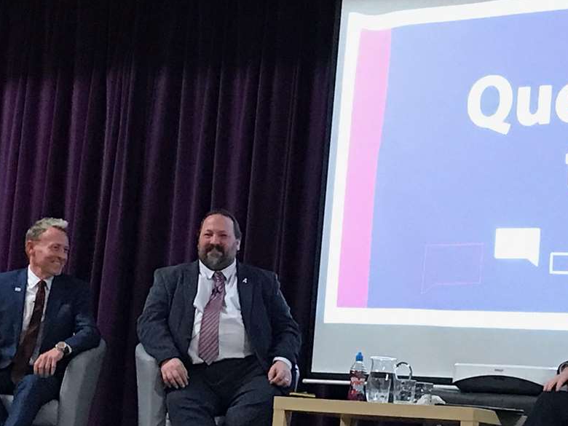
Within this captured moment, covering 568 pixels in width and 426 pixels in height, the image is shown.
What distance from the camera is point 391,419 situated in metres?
3.98

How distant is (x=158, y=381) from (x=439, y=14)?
162 centimetres

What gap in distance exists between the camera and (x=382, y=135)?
4.71m

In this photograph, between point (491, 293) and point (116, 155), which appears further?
point (116, 155)

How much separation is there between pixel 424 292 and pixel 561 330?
0.51m

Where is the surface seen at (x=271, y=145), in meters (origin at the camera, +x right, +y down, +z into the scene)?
(-0.05, -0.27, 5.35)

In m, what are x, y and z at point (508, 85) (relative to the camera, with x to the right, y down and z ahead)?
(0.77, -0.43, 4.49)

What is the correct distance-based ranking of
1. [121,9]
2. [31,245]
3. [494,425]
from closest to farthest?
[494,425] < [31,245] < [121,9]

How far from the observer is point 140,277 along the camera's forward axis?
554 centimetres

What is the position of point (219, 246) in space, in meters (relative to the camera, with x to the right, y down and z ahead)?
(-0.22, 0.12, 4.59)

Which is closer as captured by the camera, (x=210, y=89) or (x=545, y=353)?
(x=545, y=353)

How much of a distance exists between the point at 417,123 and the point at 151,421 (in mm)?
1383

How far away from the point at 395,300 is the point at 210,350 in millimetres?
660

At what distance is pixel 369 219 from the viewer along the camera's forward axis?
4672 millimetres

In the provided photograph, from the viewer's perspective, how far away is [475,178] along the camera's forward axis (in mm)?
4492

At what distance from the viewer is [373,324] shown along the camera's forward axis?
458 cm

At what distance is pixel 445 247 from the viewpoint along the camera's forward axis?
4.50 metres

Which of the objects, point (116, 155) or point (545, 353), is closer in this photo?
point (545, 353)

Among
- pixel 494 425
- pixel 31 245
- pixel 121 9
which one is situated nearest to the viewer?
pixel 494 425

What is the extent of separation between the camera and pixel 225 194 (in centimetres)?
545

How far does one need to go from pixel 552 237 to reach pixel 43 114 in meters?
2.60

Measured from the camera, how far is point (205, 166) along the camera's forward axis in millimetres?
5515

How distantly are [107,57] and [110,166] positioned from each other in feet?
1.64
